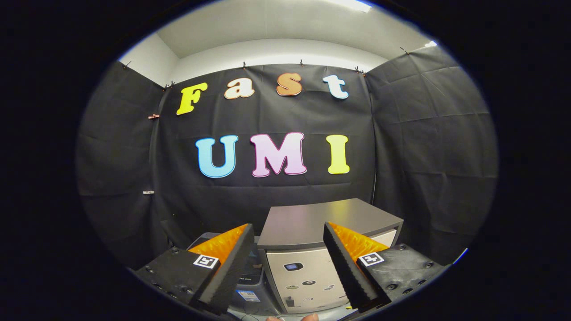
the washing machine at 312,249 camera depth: 26.4 centimeters
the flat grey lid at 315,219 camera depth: 40.2 centimeters
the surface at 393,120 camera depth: 75.3 centimeters
